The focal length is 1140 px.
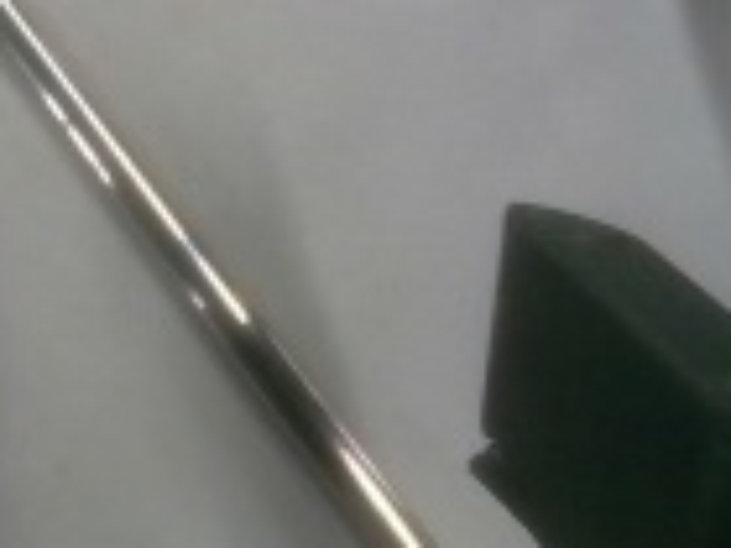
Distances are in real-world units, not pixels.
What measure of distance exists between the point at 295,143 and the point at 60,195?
0.03 m

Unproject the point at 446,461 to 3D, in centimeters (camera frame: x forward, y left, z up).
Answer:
(15.1, -0.9, -2.4)

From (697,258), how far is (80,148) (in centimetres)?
8.2

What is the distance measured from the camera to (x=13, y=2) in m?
0.14

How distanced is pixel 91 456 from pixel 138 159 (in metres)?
0.04

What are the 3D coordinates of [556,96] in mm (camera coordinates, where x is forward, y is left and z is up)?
(154, -24, 23)

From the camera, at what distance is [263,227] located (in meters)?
0.14

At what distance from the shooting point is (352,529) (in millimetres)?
148

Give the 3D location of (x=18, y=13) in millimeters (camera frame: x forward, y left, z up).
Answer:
(136, 43, 33)

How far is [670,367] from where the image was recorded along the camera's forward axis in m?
0.08

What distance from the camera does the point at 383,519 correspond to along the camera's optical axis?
0.15 metres

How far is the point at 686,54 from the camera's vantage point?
159mm

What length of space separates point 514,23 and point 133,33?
50 millimetres

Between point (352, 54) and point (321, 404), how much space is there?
45 mm

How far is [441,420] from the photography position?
0.495 feet

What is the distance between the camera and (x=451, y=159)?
0.494 feet

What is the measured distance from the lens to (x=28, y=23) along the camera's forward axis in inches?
5.36

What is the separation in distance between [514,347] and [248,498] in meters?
0.06
